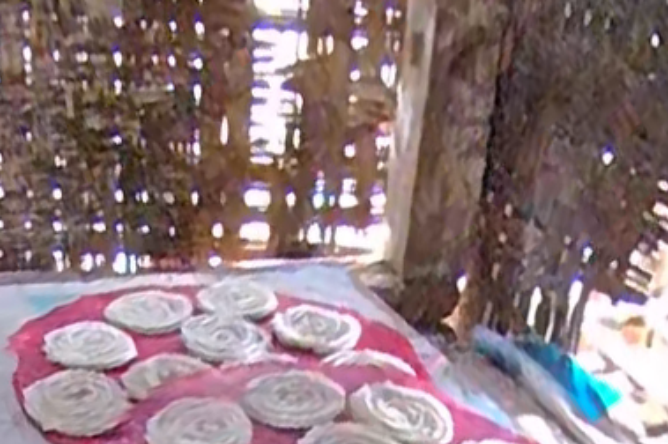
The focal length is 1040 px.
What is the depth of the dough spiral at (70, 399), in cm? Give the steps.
Opposite edges: (22, 404), (131, 404)
Real span ≈ 8.3 cm
Apparent span = 131 - 22 = 109 px
Distance = focal length * real span / apparent span = 1040 * 8.3 / 109 = 79.2 cm
